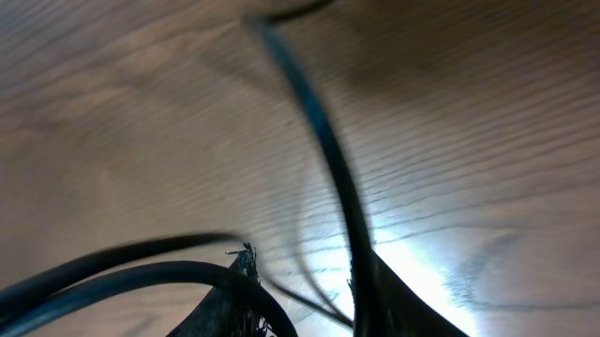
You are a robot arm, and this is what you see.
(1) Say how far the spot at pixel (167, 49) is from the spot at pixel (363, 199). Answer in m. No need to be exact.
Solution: 0.17 m.
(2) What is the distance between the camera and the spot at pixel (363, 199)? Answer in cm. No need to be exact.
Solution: 20 cm.
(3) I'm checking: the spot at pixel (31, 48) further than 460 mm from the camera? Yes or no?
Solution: No.
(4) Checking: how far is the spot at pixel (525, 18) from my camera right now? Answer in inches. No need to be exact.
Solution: 6 in.
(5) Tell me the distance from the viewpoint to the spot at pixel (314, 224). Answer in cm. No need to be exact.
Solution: 21 cm.
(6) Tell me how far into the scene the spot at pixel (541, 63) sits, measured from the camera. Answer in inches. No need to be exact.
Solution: 6 in.
